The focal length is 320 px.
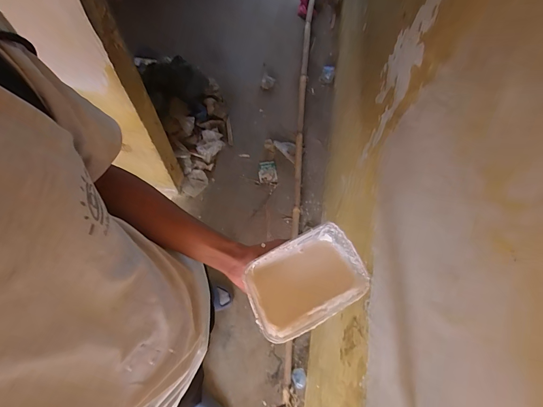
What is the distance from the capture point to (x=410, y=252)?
609mm

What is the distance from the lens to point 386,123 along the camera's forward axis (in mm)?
816

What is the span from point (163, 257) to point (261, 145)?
4.227 ft

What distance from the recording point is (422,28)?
68.1 centimetres

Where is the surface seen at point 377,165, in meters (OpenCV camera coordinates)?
(0.274, -0.100, 0.842)

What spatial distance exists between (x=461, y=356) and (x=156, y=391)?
0.39 m

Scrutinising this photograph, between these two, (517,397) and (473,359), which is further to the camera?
(473,359)

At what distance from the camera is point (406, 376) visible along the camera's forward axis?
0.55 meters

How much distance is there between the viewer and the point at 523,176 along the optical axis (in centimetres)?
35.8

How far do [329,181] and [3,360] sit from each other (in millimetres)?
1424

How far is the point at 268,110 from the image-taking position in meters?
1.78

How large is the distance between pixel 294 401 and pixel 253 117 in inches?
53.48

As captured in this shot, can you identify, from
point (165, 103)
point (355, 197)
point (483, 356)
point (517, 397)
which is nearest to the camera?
point (517, 397)

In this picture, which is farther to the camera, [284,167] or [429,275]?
[284,167]

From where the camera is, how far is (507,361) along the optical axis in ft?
1.11

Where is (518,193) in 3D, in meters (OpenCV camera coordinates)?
(0.272, -0.011, 0.361)

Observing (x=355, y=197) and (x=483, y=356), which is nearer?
(x=483, y=356)

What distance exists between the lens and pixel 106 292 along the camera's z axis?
30.4 centimetres

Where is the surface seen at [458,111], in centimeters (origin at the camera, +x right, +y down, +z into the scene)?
(29.1, -14.3, 50.6)

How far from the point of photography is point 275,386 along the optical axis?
52.25 inches

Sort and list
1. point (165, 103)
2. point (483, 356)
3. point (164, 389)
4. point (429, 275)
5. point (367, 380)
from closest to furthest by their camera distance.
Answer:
point (483, 356), point (164, 389), point (429, 275), point (367, 380), point (165, 103)

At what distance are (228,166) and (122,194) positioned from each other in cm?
122.5

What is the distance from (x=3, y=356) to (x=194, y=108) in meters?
1.54
